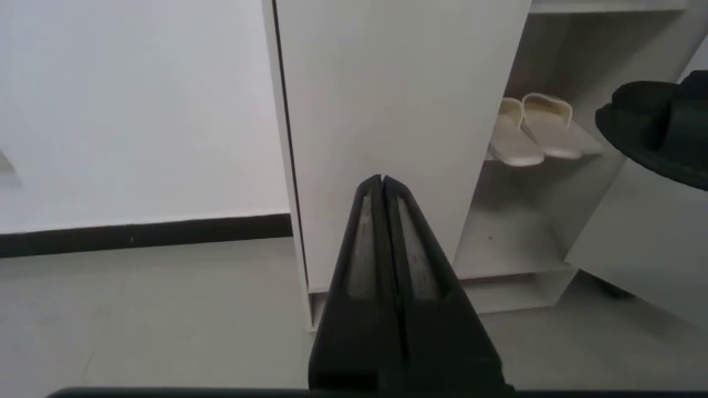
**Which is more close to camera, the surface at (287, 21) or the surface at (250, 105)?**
The surface at (287, 21).

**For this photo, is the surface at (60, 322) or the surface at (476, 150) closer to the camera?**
The surface at (476, 150).

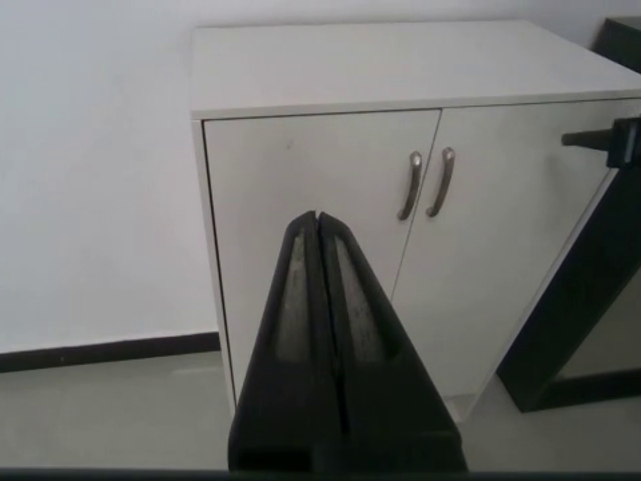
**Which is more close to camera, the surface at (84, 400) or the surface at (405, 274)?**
The surface at (405, 274).

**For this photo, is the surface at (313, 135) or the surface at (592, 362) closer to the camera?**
The surface at (313, 135).

